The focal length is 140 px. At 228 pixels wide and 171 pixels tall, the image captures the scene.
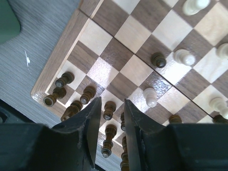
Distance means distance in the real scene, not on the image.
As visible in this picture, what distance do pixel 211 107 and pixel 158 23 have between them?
4.69 inches

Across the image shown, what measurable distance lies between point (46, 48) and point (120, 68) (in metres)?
0.114

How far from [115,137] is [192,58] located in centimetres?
14.9

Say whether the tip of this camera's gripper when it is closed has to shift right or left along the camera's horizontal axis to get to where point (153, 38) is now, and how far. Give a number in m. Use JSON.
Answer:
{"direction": "right", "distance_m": 0.046}

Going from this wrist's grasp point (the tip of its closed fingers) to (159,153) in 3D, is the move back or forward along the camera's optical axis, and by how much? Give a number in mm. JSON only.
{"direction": "back", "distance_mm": 104}

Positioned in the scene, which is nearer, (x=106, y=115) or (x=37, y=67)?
(x=106, y=115)

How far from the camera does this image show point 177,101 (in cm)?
17.5

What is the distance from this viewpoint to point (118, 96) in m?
0.183

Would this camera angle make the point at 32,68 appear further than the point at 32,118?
No

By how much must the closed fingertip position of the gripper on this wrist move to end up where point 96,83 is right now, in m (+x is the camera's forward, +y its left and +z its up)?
(0.031, 0.020, 0.021)

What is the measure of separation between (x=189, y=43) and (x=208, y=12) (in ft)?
0.106

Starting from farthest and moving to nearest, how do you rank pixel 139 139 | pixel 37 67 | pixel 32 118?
pixel 32 118
pixel 37 67
pixel 139 139

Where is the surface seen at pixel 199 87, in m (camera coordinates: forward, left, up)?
(0.165, -0.101, -0.002)

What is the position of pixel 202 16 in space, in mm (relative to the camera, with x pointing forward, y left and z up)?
(139, -89, 69)

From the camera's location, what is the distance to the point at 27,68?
8.49 inches

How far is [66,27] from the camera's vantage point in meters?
0.161

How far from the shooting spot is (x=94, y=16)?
0.497ft

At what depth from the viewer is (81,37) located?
0.162 m

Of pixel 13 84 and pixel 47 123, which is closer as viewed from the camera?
pixel 13 84

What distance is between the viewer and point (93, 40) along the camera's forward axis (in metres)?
0.161

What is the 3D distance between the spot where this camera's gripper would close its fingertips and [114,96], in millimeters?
35

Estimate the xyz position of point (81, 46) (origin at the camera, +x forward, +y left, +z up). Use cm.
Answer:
(16.5, 4.0, 4.7)

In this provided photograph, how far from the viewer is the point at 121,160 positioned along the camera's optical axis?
26.0 cm

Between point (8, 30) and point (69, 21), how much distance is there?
0.275ft

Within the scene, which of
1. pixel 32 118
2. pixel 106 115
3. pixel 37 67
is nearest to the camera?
pixel 106 115

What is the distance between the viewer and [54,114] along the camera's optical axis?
242 mm

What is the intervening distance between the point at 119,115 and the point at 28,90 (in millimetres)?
157
